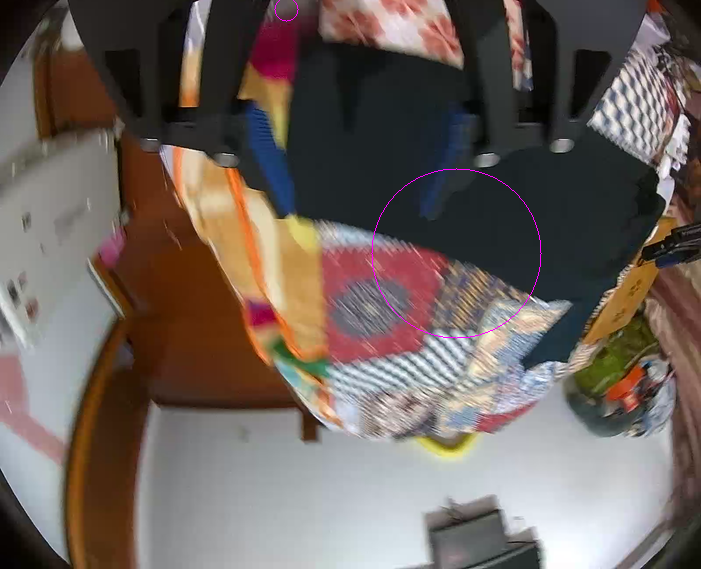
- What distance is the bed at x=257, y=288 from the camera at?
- About 341 mm.
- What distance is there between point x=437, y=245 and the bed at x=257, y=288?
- About 231 mm apart.
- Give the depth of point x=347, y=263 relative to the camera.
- It's about 333 mm away.
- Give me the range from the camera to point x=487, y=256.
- Around 292 mm.
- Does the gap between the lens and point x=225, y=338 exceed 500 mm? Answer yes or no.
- Yes.
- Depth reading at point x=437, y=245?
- 294 mm or so.
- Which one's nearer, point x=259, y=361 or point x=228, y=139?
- That would be point x=228, y=139.
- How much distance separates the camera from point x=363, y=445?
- Close to 1321 mm.
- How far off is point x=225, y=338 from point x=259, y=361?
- Best guess: 228 mm.
